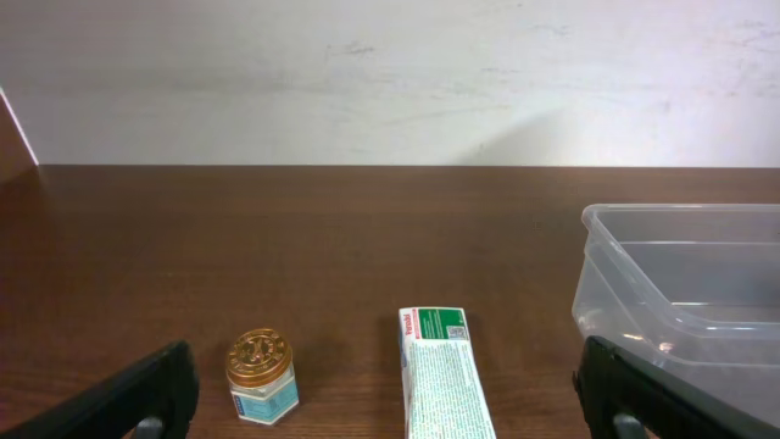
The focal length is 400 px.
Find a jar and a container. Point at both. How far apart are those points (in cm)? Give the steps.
Jar: pixel (261, 372), depth ≈ 23.7 cm
Container: pixel (659, 238), depth ≈ 31.8 cm
Difference in the image plane ≈ 30.6 cm
Depth difference = 31.8 - 23.7 = 8.1 cm
Total distance = √(difference in the image plane² + depth difference²) = √(30.6² + 8.1²) = 31.7 cm
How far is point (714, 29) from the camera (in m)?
0.531
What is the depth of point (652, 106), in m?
0.584
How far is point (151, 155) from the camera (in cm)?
62.9
